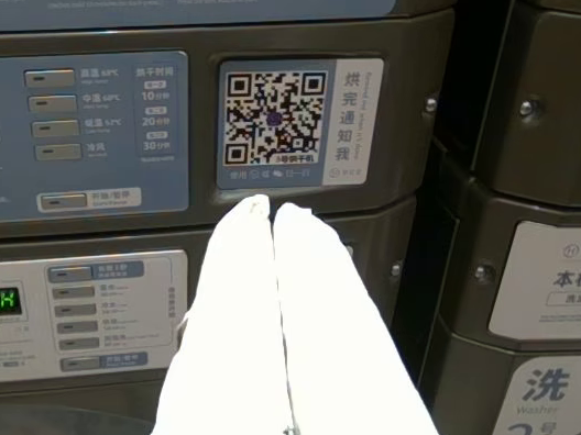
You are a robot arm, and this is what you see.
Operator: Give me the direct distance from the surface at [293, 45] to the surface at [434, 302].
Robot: Roughly 28.6 centimetres
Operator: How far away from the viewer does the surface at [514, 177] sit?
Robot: Roughly 53.5 centimetres
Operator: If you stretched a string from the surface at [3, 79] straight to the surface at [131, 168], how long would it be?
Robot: Roughly 9.0 centimetres
